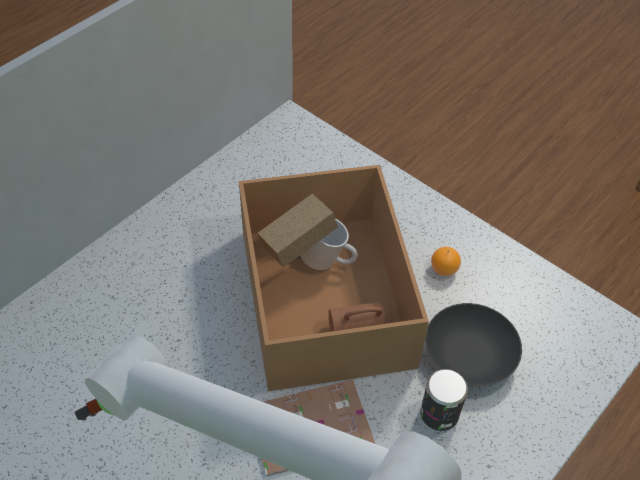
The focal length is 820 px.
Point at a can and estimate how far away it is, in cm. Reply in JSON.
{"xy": [443, 399], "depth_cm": 146.5}
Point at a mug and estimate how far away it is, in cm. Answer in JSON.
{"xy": [329, 254], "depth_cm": 170.8}
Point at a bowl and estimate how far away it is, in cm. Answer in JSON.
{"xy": [474, 343], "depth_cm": 166.4}
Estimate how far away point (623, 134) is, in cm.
323.9
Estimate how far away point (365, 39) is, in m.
3.580
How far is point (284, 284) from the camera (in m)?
1.747
